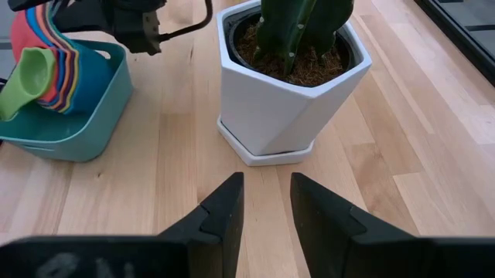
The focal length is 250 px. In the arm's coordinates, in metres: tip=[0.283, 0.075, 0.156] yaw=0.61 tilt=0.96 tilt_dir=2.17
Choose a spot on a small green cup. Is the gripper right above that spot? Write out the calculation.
Small green cup: at (31, 71)
Going straight down, the gripper lands at: (255, 252)
Offset right in the picture: about -0.225 m
Offset up in the picture: about 0.146 m
Picture right, in the arm's axes = (cos(yaw), sin(yaw)) = (cos(0.61), sin(0.61)) = (0.820, 0.573)
Picture up, in the arm's axes = (-sin(yaw), cos(yaw)) = (-0.573, 0.820)
Move = offset right * picture right + offset up * picture up = -0.225 * (0.820, 0.573) + 0.146 * (-0.573, 0.820) = (-0.268, -0.009) m
New position = tip + move = (0.283, 0.075) + (-0.268, -0.009) = (0.015, 0.066) m
Distance to move = sqrt((-0.268)^2 + (-0.009)^2) = 0.268 m
Lined up (within 0.02 m)? 0.268 >= 0.02, so no
